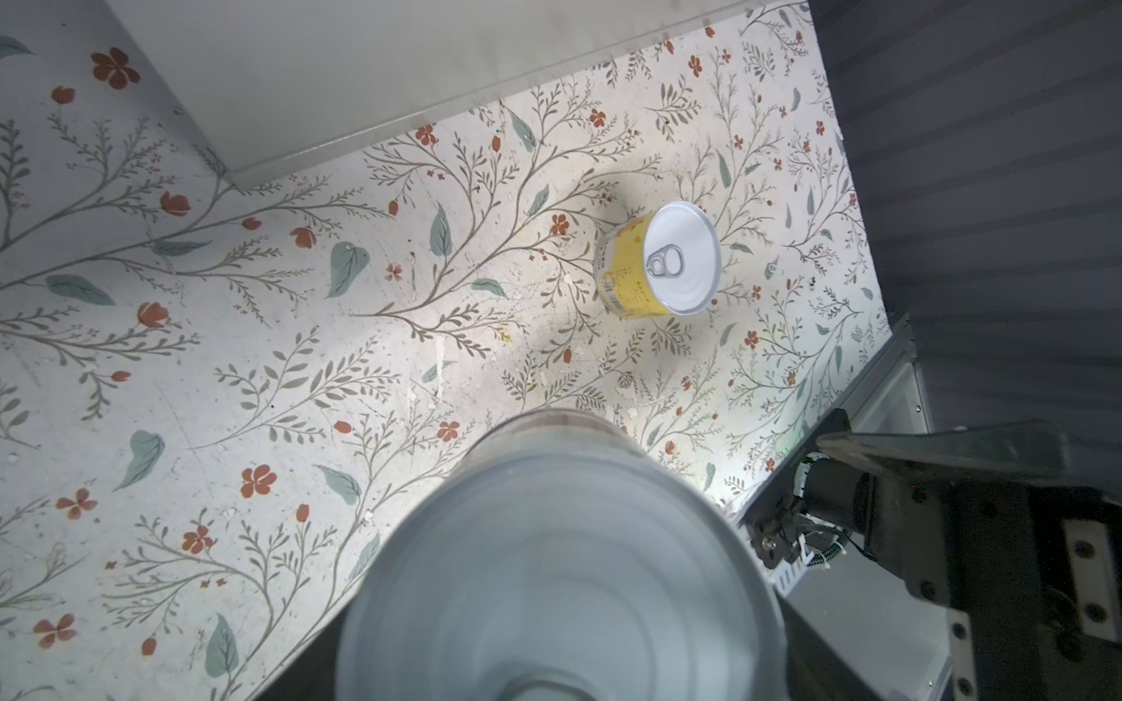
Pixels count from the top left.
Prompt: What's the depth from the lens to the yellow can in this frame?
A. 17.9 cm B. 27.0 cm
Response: B. 27.0 cm

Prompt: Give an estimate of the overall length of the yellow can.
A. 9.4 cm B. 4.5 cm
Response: A. 9.4 cm

